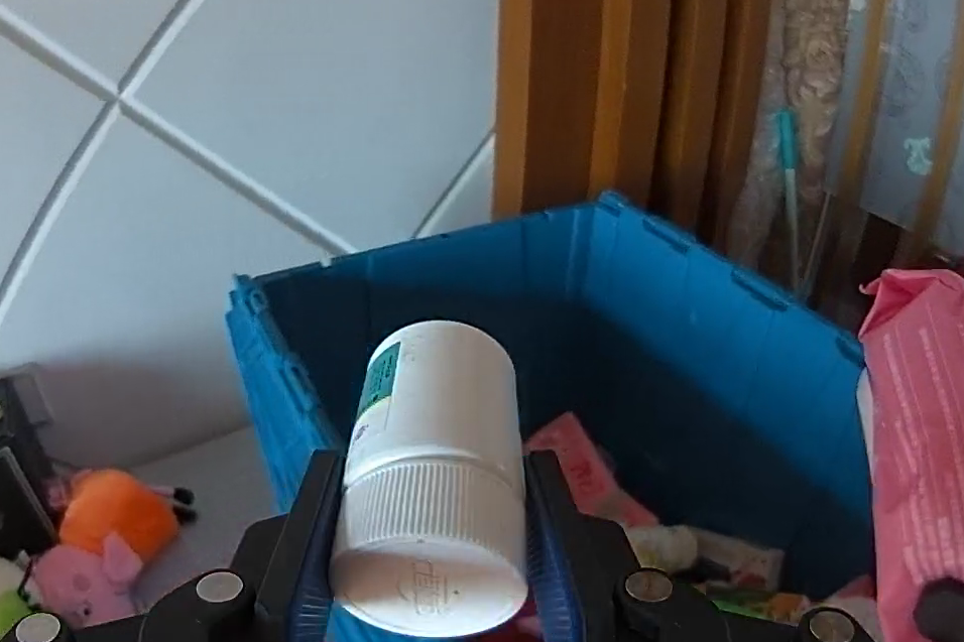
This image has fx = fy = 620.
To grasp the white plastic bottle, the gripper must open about 3.1 cm.
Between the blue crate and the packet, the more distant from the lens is the blue crate.
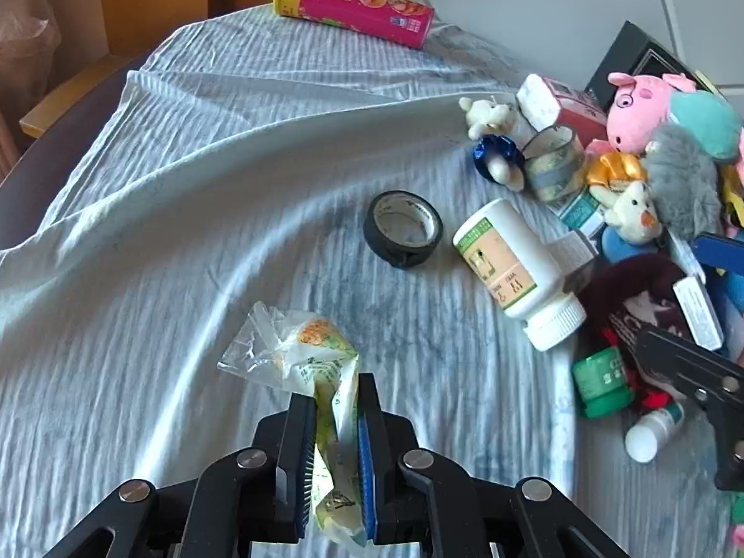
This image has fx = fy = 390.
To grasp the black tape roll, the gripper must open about 5.6 cm.
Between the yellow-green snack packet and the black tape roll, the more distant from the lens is the black tape roll.
